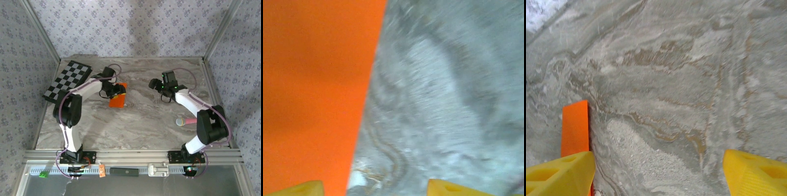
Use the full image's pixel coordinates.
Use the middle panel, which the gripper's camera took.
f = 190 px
Input: How far must you still advance to be level with the paper located at (286,98)? Give it in inches. A rough figure will do.
Output: About 2 inches
Input: Give the lateral move that would center the gripper on the paper located at (286,98). Give it in inches. A rough figure will do.
Output: Left: 2 inches
